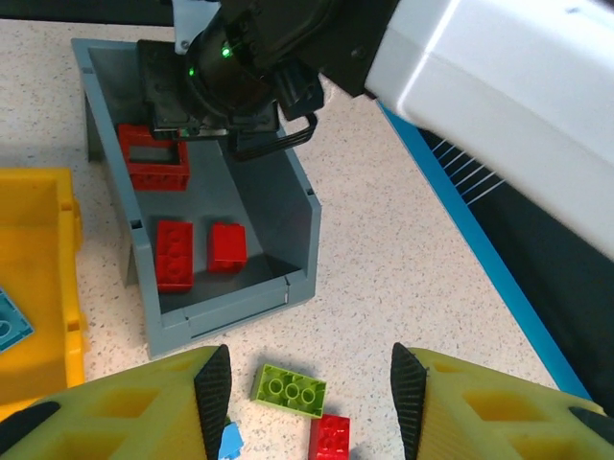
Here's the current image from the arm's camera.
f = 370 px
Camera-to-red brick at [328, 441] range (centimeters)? Approx. 32.7 cm
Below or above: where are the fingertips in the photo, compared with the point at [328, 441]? Above
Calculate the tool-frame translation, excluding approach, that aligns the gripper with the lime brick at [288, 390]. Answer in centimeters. 2.1 cm to the left / 21.0 cm down
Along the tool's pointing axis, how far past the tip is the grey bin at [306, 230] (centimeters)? Approx. 22.6 cm
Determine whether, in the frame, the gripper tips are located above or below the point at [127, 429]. Above
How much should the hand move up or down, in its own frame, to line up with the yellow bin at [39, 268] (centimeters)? 9.7 cm down
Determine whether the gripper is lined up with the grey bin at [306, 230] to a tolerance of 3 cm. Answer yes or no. No
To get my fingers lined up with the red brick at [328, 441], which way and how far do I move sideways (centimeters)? 1.5 cm to the right
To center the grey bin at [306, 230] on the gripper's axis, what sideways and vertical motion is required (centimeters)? 0.6 cm to the left / 7.8 cm down
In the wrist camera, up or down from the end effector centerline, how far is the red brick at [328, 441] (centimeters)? 24.2 cm down
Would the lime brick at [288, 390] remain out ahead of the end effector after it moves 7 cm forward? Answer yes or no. Yes
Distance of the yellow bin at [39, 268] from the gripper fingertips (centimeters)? Approx. 31.2 cm
